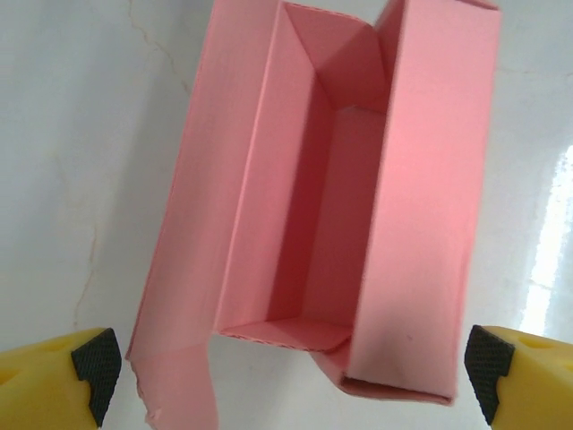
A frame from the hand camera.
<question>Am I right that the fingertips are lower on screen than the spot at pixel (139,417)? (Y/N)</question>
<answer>N.</answer>
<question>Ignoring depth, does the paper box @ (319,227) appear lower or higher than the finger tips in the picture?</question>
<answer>The paper box @ (319,227) is higher in the picture.</answer>
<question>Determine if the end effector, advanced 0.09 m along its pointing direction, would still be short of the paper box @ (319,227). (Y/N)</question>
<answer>Y.</answer>
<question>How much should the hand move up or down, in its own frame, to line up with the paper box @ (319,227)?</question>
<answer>You'd move 1.3 in down.</answer>
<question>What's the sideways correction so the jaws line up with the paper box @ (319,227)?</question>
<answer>Estimate: 0.7 in to the right.</answer>
